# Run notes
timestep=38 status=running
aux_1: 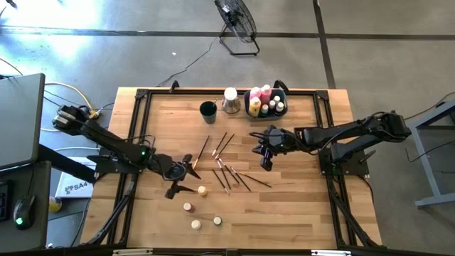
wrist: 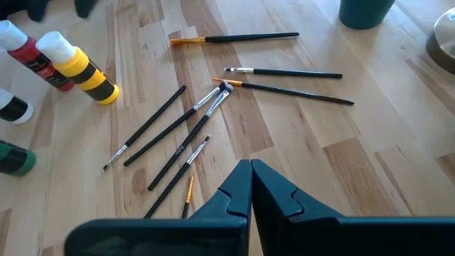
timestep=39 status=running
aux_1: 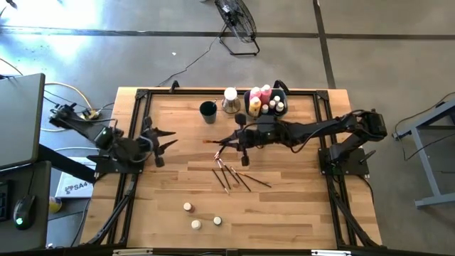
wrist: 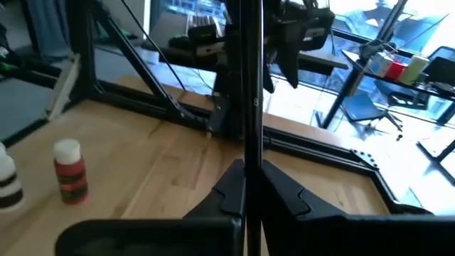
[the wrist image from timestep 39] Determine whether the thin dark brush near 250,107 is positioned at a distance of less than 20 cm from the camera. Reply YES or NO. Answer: YES
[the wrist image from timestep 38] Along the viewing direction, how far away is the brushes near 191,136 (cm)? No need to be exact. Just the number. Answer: 26
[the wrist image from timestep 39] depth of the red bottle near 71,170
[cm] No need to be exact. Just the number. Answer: 30
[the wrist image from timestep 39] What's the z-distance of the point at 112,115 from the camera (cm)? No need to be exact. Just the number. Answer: 52
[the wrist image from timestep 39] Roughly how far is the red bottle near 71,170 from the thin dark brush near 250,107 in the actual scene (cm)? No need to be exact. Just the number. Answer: 31
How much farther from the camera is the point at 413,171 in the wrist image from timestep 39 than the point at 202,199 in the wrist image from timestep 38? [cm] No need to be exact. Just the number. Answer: 204
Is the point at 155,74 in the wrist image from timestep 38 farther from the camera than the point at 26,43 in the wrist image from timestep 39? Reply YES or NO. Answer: NO
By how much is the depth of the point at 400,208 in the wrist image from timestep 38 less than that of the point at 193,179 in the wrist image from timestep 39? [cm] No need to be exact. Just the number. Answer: 23
